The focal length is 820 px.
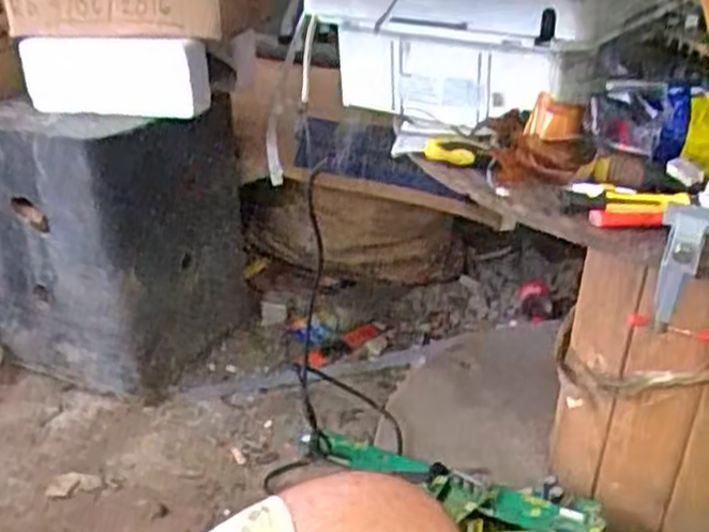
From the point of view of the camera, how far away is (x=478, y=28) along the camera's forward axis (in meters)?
0.732

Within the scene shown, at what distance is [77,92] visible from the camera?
1.110 m

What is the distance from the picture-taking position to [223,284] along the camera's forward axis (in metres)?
1.307

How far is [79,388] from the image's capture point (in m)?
1.190

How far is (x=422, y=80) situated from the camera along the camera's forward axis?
2.631 ft

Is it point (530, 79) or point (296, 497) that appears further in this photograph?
point (530, 79)

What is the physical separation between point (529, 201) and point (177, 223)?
656mm

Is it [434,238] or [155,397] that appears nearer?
[155,397]

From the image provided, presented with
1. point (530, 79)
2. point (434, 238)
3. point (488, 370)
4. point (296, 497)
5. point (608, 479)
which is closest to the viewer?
point (296, 497)

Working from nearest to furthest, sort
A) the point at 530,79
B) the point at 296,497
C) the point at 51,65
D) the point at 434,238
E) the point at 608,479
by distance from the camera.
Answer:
the point at 296,497 → the point at 530,79 → the point at 608,479 → the point at 51,65 → the point at 434,238

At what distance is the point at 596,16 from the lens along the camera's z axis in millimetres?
733

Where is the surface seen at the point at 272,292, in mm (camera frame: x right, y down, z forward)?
(-145, 47, 1452)

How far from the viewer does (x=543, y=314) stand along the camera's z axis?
146.4 cm

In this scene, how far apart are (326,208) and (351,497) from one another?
3.144 ft

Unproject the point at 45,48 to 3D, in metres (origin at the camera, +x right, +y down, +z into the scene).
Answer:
(-0.409, -0.288, 1.084)

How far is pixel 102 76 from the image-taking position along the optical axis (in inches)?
42.80

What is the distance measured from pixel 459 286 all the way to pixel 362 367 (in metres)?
0.327

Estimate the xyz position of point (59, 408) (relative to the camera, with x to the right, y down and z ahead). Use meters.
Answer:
(-0.424, 0.205, 1.169)

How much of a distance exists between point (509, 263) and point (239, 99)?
628 millimetres

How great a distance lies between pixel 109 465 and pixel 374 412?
0.369m

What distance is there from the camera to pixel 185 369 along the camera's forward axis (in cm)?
122.0

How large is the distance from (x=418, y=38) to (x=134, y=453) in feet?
2.198
